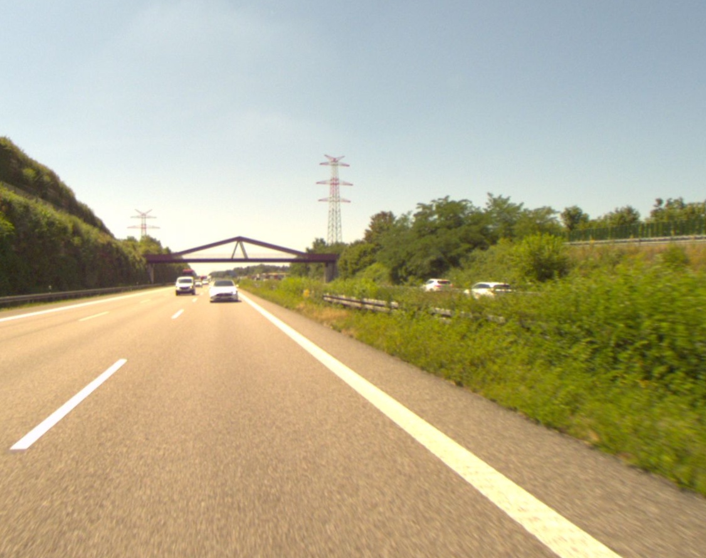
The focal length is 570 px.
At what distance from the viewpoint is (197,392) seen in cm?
799

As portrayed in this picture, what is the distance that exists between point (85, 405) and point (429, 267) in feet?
221

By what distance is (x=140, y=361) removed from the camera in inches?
429

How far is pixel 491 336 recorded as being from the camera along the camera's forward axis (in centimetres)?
957

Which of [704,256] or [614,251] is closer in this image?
[704,256]

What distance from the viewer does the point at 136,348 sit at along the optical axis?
12815 millimetres

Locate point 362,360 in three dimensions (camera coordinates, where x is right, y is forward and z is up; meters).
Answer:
(0.03, 10.97, -1.53)

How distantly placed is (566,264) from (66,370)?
46.9 metres

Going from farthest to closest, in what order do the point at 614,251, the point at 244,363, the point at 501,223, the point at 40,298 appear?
1. the point at 501,223
2. the point at 614,251
3. the point at 40,298
4. the point at 244,363

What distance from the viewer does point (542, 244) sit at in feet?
170

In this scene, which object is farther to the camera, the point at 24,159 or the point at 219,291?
the point at 24,159

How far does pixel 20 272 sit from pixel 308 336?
3438cm

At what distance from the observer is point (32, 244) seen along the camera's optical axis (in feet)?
145

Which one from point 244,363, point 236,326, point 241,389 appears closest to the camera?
point 241,389

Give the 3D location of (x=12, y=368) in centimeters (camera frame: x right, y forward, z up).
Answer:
(-655, 973, -174)

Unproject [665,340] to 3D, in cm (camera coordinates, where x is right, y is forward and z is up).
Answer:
(305, 686, -65)

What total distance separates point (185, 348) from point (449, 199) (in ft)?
234

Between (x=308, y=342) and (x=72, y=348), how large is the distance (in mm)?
5821

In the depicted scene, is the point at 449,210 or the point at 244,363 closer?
the point at 244,363

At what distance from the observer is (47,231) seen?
160ft

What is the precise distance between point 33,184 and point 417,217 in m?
50.9

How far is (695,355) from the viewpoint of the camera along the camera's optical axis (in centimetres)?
613

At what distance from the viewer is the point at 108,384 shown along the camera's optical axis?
8514 mm
